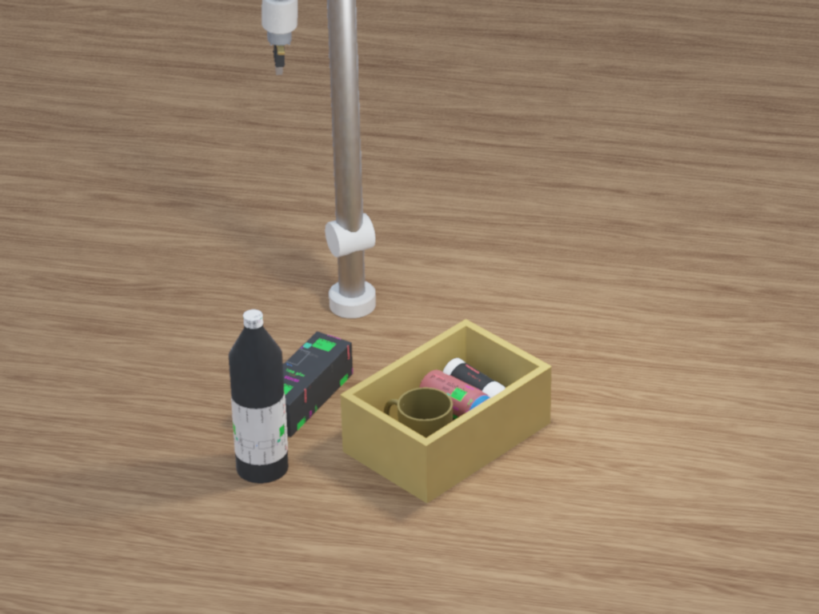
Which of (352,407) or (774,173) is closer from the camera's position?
(352,407)

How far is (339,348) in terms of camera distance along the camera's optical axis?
452.1 cm

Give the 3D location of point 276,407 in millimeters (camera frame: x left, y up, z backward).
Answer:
(217, -164, -4257)

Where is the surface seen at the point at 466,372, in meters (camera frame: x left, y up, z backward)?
(-0.097, -0.111, -4.447)

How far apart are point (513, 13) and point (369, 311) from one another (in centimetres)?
116.7

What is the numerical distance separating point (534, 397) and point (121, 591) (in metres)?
0.776

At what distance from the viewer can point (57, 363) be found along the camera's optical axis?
4619mm

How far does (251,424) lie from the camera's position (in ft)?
13.979

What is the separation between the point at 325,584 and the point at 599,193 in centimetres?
124.3

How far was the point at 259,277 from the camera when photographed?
190.15 inches

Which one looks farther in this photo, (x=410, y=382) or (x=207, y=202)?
(x=207, y=202)

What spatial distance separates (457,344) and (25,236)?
3.148 ft

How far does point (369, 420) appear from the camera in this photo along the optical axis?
4300 millimetres

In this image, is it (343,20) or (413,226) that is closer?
(343,20)

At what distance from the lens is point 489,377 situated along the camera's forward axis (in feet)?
14.576

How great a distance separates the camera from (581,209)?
196.99 inches

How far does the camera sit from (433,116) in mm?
5298

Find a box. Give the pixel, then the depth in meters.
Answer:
(314,376), 4.455 meters
